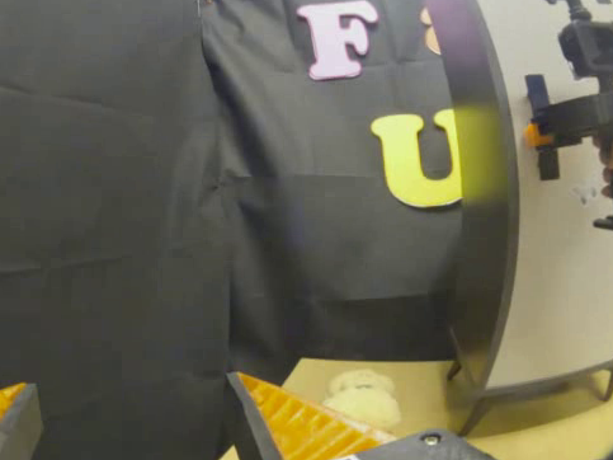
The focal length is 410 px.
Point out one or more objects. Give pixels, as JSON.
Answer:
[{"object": "cabinet", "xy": [566, 268]}]

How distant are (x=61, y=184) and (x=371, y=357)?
1.288 metres

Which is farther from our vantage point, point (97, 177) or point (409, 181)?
point (409, 181)

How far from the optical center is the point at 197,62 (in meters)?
1.540

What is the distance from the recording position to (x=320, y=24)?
1671 millimetres

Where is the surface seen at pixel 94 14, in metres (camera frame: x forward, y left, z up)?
(0.959, 0.596, 0.761)

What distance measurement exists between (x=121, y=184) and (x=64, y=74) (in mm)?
404

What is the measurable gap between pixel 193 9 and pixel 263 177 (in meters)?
0.932

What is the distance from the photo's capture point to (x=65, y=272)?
0.874m

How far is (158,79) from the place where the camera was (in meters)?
1.268

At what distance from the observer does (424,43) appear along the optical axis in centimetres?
161.6

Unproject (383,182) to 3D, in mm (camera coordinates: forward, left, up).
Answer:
(1599, -315, 196)

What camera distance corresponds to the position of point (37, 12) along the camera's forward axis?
0.745 m

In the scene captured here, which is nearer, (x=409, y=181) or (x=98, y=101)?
(x=98, y=101)

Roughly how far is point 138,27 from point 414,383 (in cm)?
155.7

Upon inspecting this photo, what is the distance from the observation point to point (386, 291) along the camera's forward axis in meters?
1.538

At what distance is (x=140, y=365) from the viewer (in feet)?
3.704

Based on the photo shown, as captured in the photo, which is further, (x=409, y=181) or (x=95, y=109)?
(x=409, y=181)
